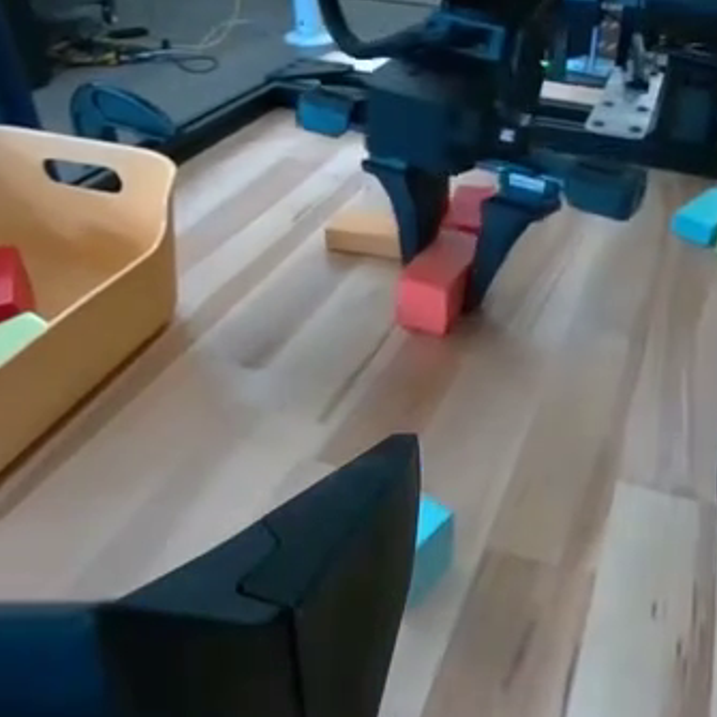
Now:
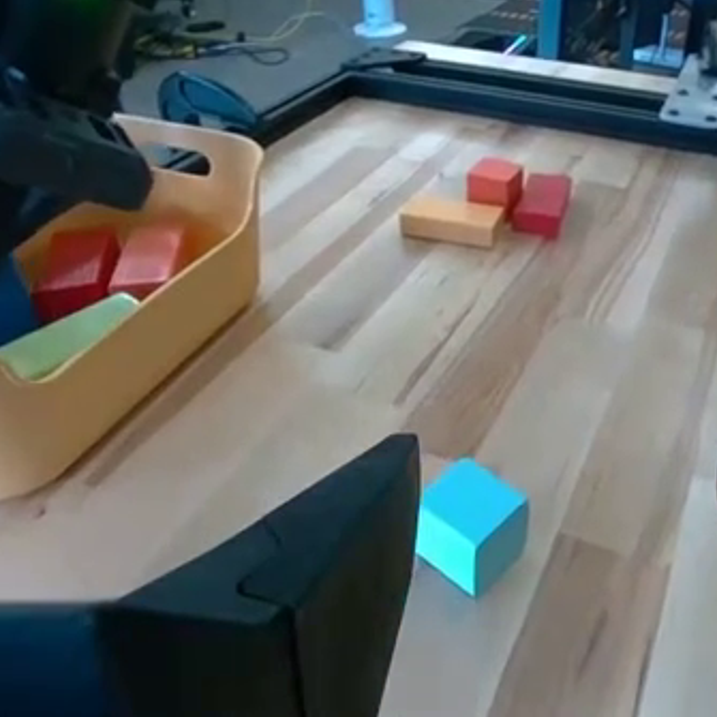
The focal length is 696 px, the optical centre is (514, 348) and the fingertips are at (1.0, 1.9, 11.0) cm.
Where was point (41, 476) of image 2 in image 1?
out of view
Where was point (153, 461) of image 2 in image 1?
[64, 490]
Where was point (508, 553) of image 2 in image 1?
[435, 566]
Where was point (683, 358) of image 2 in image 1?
[609, 367]
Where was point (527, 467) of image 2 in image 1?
[453, 481]
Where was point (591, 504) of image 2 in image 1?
[518, 514]
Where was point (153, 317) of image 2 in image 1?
[64, 337]
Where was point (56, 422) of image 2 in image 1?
out of view
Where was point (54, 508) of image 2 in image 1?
out of view
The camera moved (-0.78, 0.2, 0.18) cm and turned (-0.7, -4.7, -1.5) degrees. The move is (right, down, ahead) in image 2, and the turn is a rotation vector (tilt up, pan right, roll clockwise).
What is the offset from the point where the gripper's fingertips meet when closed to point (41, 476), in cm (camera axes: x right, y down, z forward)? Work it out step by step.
Same point in image 1: out of view, so can't triangulate
Depth ≈ 27.2 cm
Right of the camera ≈ -18.7 cm
Down from the camera ≈ 5.1 cm
From the fingertips = (right, down, depth) − fingertips = (-18.7, 5.1, 27.2) − (1.0, 1.9, 11.0) = (-19.7, 3.2, 16.2) cm
Between the fingers? no
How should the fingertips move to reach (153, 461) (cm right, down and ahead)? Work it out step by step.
Same point in image 1: (64, 490)
Lens distortion: small, but the point shifts too little to triangulate reliably
Depth ≈ 29.1 cm
Right of the camera = (x − centre x) × depth ÷ focal length = (153 − 514) × 29.1 ÷ 696 = -15.1 cm
Down from the camera = (y − centre y) × depth ÷ focal length = (461 − 348) × 29.1 ÷ 696 = 4.7 cm
From the fingertips = (right, down, depth) − fingertips = (-15.1, 4.7, 29.1) − (1.0, 1.9, 11.0) = (-16.1, 2.8, 18.1) cm
Between the fingers? no
